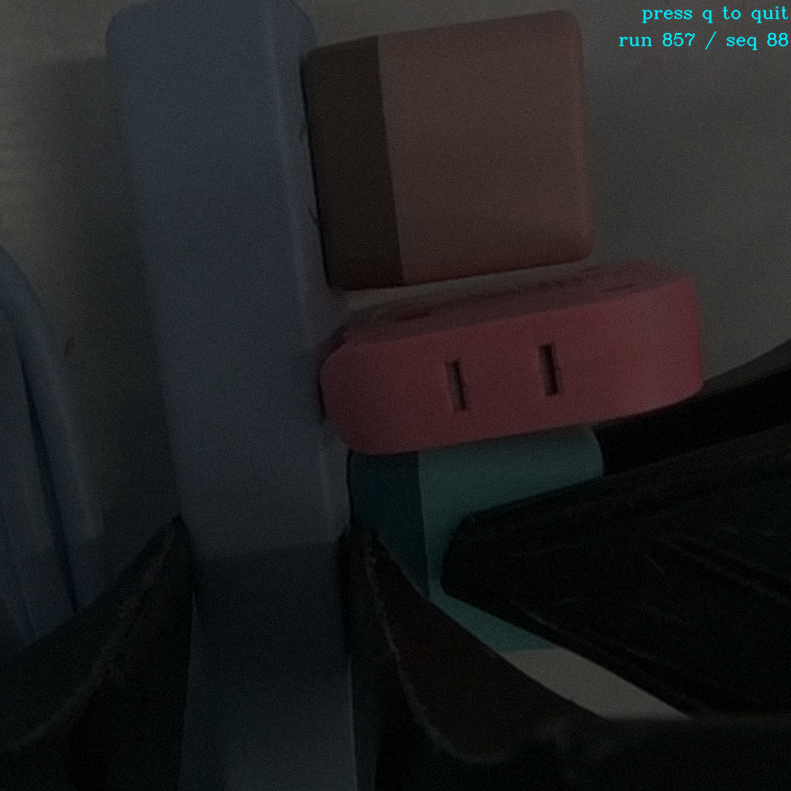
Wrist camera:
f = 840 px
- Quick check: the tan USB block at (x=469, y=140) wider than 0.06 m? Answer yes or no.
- No.
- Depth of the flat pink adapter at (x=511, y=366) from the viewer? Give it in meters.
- 0.122 m.
